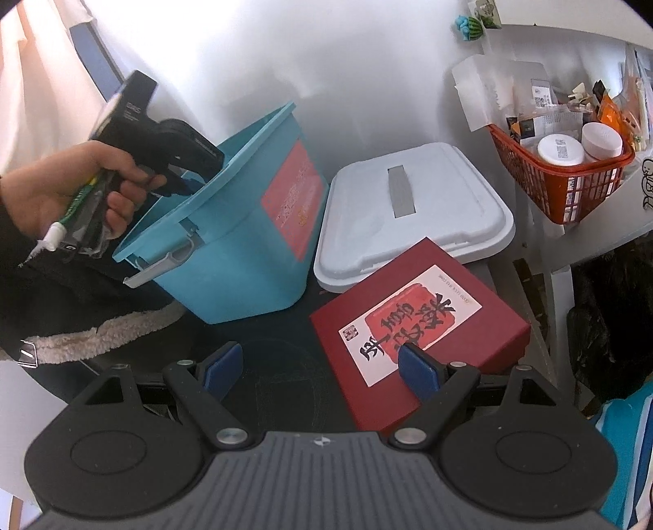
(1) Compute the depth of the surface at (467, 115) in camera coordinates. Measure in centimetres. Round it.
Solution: 32 centimetres
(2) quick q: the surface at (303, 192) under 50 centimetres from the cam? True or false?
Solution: True
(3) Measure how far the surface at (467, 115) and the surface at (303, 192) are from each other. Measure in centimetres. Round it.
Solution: 24 centimetres
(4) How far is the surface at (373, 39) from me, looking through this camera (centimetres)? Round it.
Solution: 36 centimetres
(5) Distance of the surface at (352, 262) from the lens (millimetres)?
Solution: 271 millimetres
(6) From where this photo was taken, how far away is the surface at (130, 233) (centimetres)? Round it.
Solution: 31 centimetres
